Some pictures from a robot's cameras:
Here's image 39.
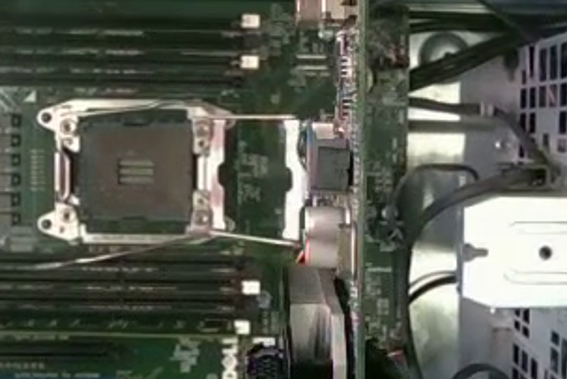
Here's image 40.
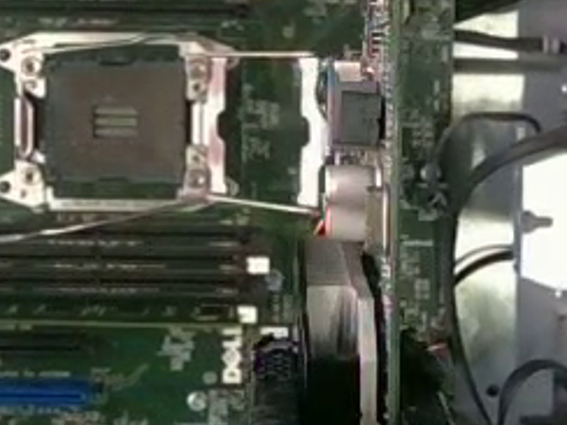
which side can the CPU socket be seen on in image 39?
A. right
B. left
B
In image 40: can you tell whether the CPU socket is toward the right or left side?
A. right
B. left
B
